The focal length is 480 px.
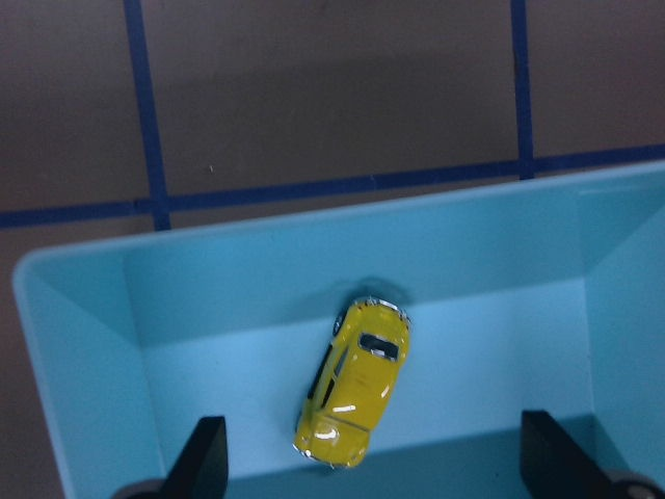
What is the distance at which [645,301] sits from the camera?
29.0cm

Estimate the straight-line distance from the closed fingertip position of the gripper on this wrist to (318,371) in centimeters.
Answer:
16.2

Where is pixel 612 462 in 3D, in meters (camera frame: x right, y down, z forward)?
(0.198, 0.151, 0.342)

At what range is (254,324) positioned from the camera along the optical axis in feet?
1.05

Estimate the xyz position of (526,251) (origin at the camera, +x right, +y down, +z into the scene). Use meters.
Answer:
(0.132, 0.001, 0.332)

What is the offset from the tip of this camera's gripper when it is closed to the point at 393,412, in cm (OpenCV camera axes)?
(2.9, 5.5, 17.3)

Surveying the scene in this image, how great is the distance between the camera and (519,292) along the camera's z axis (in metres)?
0.33

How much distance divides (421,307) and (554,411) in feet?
0.42

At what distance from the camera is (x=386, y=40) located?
1.063 ft

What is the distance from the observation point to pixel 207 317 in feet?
1.05

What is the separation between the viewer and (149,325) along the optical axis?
0.32 metres

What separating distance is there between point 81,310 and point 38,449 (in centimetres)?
15.4

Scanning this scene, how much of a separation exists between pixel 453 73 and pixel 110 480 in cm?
31.9

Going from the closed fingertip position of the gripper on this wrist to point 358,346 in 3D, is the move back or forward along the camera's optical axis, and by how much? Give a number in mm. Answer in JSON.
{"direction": "forward", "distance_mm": 139}

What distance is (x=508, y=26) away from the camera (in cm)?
32.8

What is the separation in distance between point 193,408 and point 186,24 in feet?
0.83

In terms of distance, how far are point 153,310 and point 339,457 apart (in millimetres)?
154

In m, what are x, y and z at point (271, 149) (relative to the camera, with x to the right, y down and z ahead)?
(-0.042, -0.068, 0.325)

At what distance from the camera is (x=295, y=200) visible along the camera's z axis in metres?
0.33

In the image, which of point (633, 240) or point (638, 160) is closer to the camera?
point (633, 240)

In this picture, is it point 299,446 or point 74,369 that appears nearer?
point 74,369

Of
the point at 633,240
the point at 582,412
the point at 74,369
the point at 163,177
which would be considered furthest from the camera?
the point at 582,412

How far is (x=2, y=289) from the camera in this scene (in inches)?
12.61

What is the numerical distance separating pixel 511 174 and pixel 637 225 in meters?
0.08

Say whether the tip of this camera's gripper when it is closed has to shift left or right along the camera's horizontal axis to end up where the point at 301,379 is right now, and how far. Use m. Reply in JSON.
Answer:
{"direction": "left", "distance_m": 0.034}

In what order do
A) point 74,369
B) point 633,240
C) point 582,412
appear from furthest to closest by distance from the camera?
point 582,412
point 633,240
point 74,369

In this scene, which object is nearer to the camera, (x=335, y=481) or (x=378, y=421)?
(x=378, y=421)
